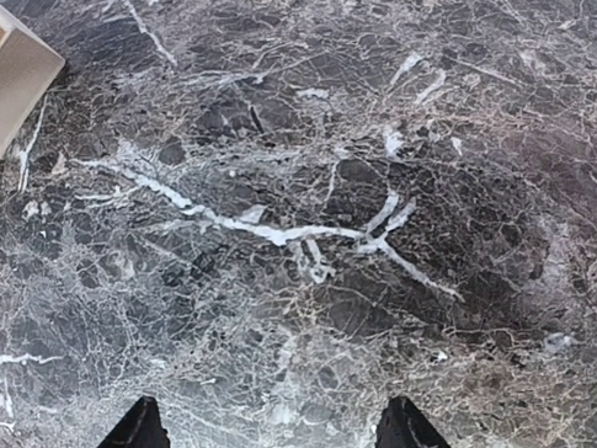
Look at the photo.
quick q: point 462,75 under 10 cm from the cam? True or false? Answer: false
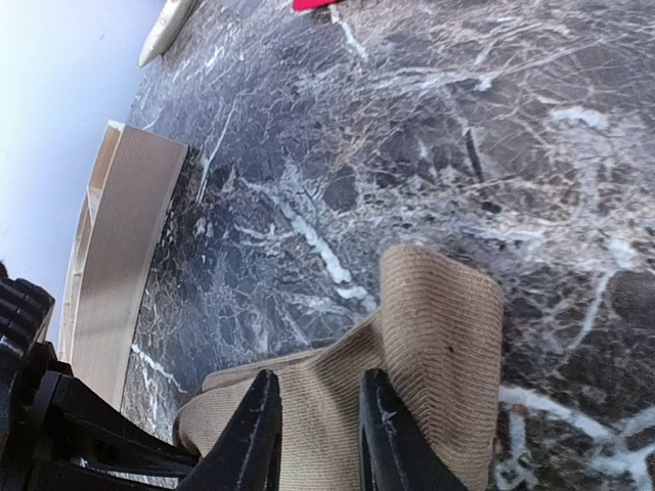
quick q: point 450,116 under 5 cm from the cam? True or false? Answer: false
